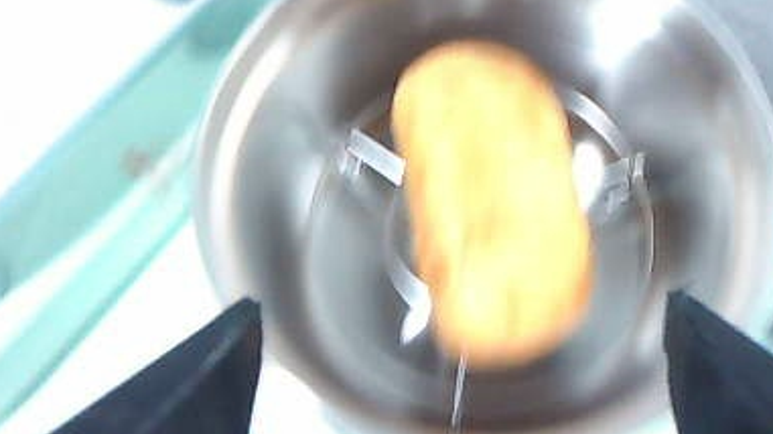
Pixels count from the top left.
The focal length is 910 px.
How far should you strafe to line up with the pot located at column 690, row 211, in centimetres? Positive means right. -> 6.8
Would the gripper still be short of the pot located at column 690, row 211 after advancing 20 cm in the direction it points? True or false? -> False.
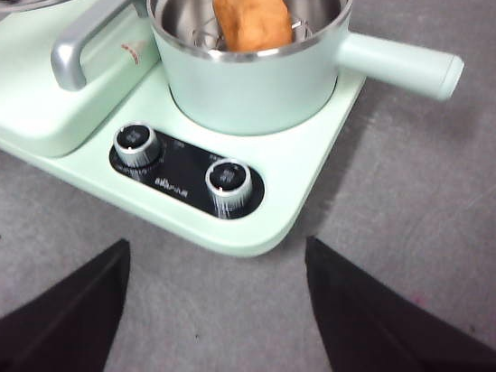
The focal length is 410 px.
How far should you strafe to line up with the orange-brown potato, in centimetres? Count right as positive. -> 2.6
